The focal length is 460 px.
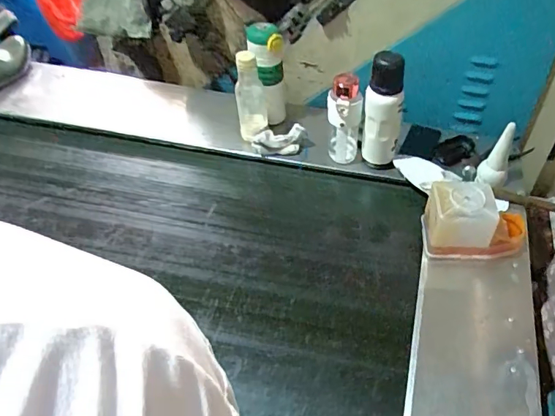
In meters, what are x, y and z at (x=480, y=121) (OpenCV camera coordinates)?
(0.564, -0.242, 1.225)

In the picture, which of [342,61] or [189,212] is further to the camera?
[342,61]

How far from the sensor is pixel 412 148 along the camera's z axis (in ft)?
3.714

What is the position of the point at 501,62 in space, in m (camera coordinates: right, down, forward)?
(0.562, -0.368, 1.104)

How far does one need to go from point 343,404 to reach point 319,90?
85.7 centimetres

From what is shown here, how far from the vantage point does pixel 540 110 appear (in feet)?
3.748

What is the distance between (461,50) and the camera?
1089 millimetres

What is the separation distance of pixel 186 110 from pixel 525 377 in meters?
0.956

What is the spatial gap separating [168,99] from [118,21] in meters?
0.361

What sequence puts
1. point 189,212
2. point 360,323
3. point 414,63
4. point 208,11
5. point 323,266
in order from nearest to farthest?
point 360,323
point 323,266
point 189,212
point 414,63
point 208,11

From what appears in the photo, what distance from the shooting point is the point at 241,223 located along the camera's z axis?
990 millimetres

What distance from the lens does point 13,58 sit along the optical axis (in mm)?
1322

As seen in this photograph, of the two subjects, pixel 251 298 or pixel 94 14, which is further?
pixel 94 14

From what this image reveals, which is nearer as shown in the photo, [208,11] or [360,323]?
[360,323]

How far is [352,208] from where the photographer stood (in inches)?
39.78

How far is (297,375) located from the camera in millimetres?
754

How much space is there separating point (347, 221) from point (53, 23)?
189.0 cm

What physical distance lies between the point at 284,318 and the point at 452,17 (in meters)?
0.771

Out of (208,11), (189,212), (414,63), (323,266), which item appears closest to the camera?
(323,266)

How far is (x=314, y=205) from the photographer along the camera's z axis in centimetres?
103.4

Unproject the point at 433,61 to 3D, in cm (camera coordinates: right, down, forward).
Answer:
(39.1, -36.6, 112.4)

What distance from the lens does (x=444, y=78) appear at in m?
1.154

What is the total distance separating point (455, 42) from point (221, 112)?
58.3cm
